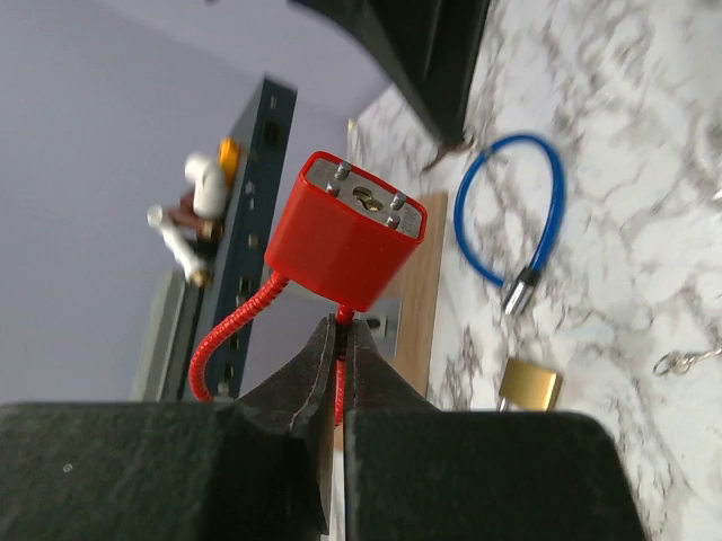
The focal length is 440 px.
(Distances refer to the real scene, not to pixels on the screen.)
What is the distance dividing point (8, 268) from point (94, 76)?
1.183 ft

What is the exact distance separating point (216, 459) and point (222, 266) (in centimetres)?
46.7

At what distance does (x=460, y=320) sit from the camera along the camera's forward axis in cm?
62.0

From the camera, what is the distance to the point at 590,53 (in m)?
0.542

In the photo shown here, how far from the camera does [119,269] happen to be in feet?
2.250

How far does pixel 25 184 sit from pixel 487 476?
2.665 feet

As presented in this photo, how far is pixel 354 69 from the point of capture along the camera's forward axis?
3.087 feet

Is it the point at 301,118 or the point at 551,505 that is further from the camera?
the point at 301,118

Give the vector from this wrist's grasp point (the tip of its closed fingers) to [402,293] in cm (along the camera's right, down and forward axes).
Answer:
(6.9, 1.0, 57.5)

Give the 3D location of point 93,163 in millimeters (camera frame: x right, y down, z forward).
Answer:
(-438, -181, 706)

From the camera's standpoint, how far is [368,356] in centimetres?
10.7

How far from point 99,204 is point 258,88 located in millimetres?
355

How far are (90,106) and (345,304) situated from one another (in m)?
0.809

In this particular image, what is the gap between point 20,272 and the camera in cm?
61.3

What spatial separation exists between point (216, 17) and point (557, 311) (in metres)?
0.795

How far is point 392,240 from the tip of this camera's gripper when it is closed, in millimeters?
52

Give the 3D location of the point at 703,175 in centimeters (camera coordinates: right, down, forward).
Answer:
(31.8, -9.4, 40.9)

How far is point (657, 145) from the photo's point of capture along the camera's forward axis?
45.0 centimetres

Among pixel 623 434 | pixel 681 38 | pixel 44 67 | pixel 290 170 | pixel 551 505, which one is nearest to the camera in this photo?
pixel 551 505

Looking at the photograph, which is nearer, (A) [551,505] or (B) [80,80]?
(A) [551,505]

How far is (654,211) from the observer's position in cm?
43.8

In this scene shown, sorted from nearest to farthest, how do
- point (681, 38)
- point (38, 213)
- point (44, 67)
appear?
1. point (681, 38)
2. point (38, 213)
3. point (44, 67)

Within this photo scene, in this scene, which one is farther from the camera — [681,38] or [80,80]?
[80,80]

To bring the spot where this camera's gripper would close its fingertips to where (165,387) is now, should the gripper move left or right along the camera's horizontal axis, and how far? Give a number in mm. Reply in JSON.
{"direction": "left", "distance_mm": 224}

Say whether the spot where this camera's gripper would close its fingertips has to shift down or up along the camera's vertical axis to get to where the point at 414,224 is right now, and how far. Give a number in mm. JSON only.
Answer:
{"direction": "up", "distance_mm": 31}

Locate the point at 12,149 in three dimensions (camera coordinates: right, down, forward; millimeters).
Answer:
(-521, -188, 649)

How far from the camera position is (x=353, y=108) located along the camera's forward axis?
1.049 metres
